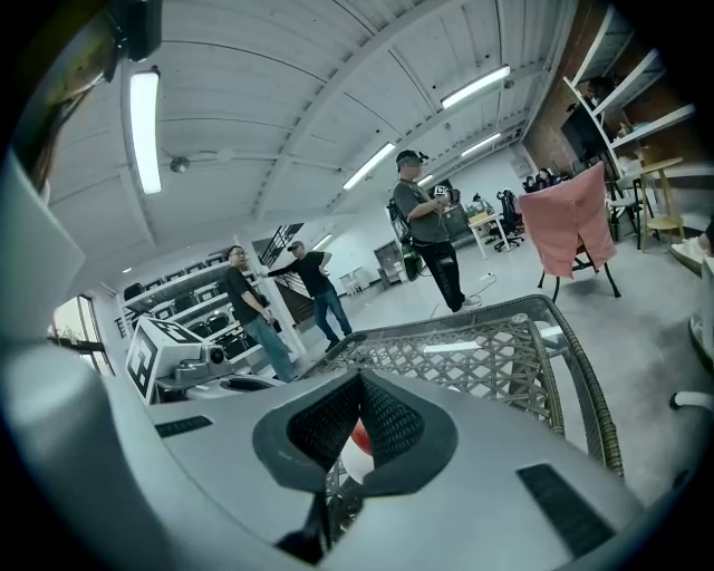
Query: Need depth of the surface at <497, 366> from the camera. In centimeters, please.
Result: Approx. 20.1 cm
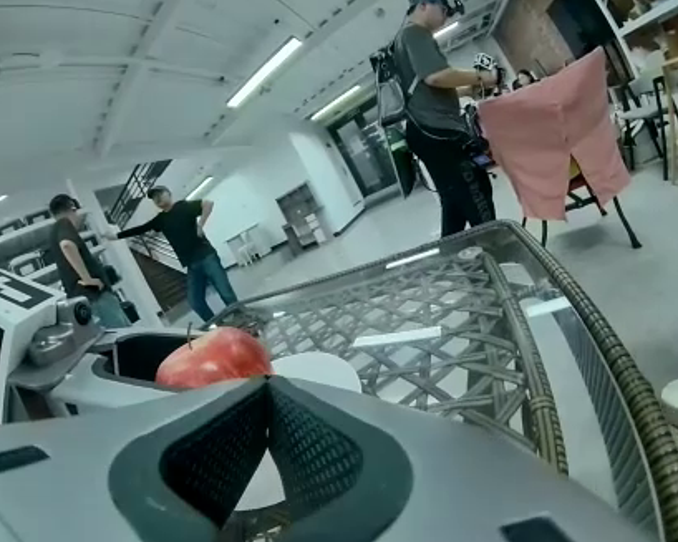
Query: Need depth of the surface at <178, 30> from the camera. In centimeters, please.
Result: Approx. 142.3 cm
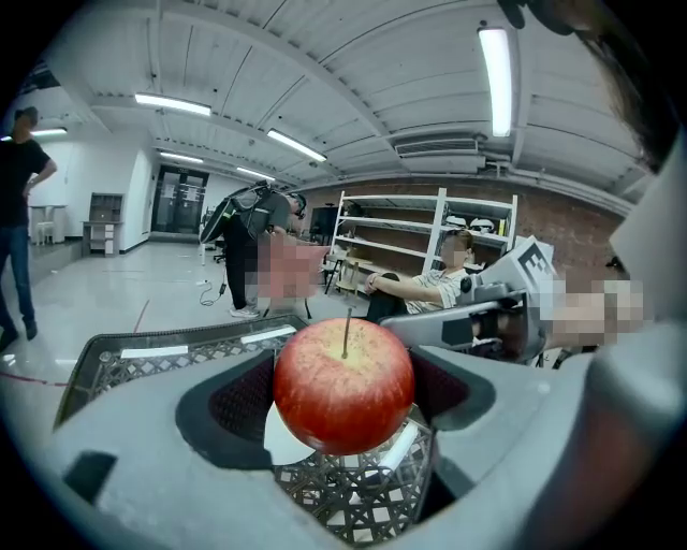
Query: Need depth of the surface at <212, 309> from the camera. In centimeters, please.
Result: Approx. 149.8 cm
